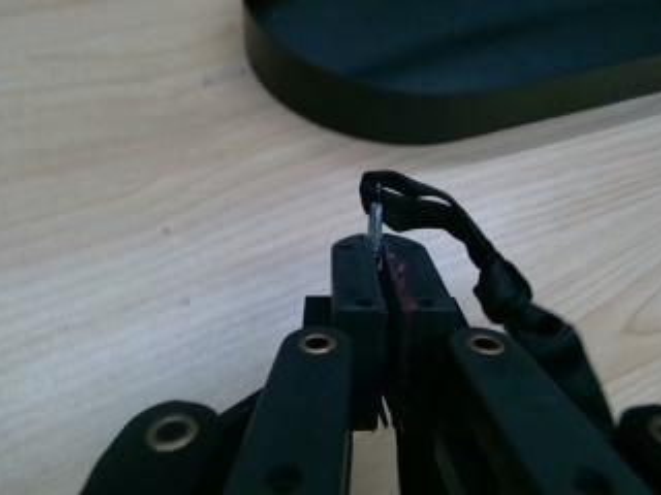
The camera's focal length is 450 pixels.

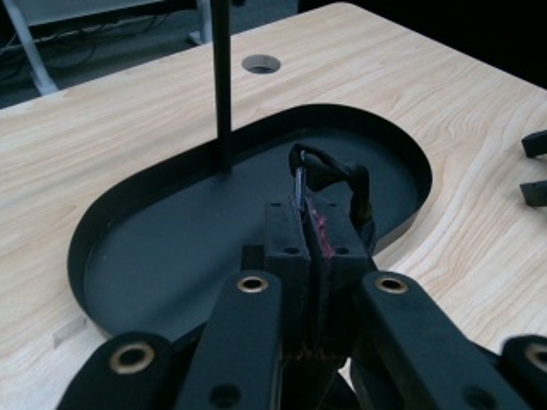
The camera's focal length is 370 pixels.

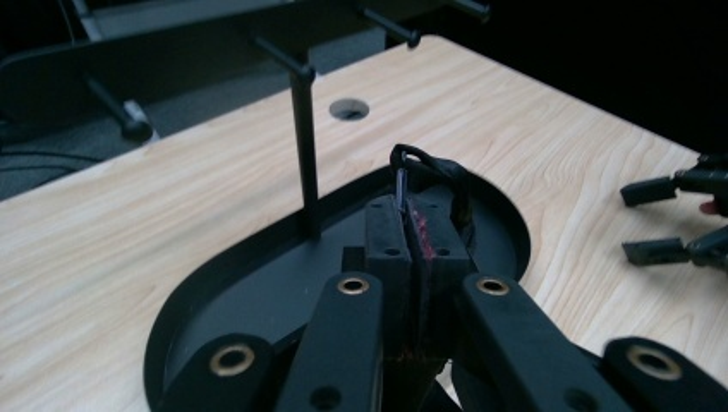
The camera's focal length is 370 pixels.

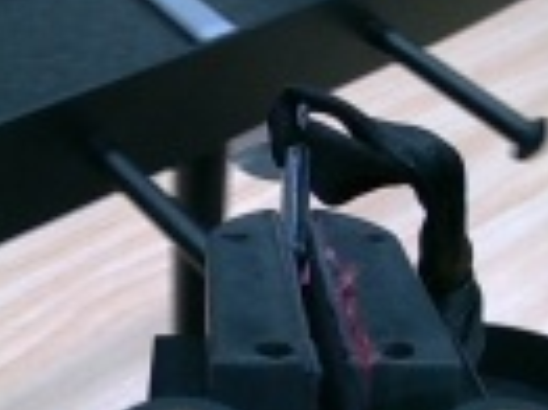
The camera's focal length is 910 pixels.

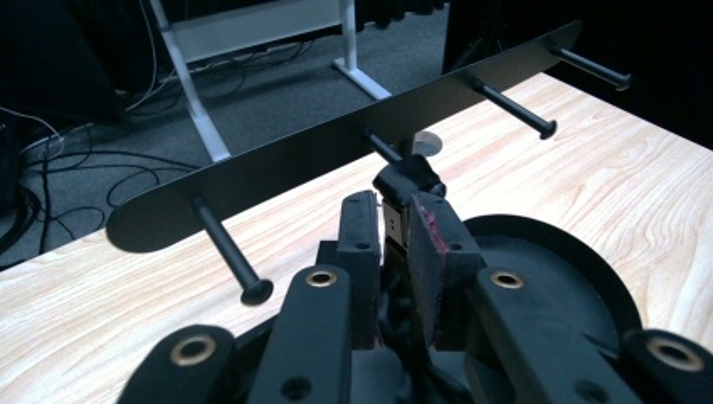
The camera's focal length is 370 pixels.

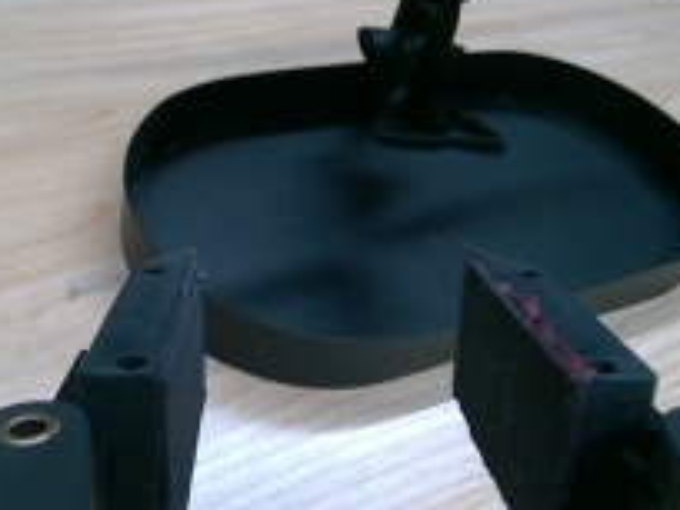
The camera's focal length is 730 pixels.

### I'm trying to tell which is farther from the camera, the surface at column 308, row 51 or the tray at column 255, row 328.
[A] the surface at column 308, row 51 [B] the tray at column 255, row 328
A

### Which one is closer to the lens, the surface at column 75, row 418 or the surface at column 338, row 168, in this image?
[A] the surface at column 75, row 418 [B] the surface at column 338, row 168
A

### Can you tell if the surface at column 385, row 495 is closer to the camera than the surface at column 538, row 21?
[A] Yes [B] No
A

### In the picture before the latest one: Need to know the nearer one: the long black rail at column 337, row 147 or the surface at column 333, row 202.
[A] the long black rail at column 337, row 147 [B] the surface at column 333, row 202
A

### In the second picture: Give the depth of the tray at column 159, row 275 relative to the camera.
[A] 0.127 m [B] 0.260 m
B

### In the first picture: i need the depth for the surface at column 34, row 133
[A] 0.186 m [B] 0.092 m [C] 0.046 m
A

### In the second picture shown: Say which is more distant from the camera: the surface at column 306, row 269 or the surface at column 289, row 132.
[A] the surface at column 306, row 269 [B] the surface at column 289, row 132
B

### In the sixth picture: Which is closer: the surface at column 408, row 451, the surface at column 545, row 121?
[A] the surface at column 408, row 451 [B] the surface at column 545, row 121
A

